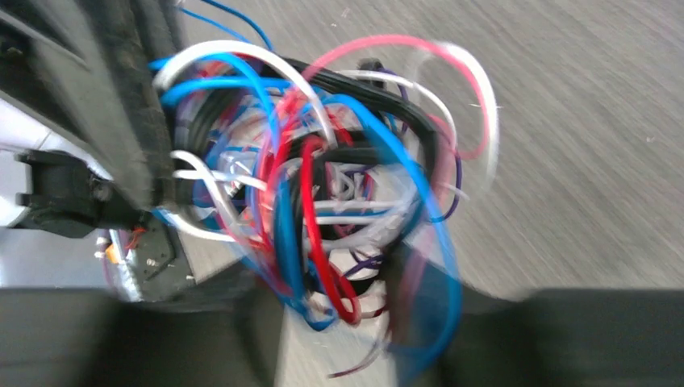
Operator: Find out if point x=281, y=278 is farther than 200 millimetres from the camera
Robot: No.
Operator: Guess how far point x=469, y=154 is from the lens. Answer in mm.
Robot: Close to 296 millimetres.
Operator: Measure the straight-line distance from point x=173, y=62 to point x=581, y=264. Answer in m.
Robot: Approximately 0.281 metres.
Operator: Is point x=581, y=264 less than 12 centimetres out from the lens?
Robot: No.
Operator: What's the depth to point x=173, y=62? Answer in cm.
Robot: Maybe 8.4 centimetres.
